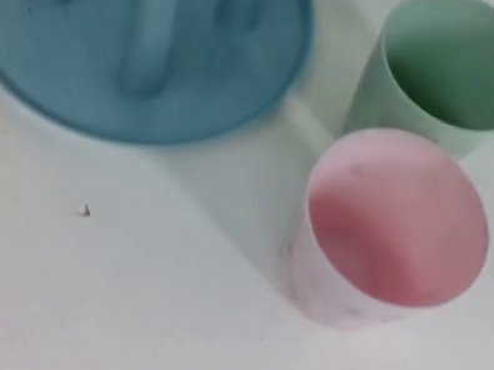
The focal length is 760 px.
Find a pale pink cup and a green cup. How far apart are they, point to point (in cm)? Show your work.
Pale pink cup: pixel (387, 240), depth ≈ 37.0 cm
Green cup: pixel (450, 75), depth ≈ 39.9 cm
Difference in the image plane ≈ 9.0 cm
Depth difference = 39.9 − 37.0 = 2.9 cm
Straight-line distance = √(difference in the image plane² + depth difference²) = √(9.0² + 2.9²) = 9.5 cm
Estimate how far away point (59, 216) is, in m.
0.35
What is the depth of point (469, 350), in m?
0.37
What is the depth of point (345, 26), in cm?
45.3
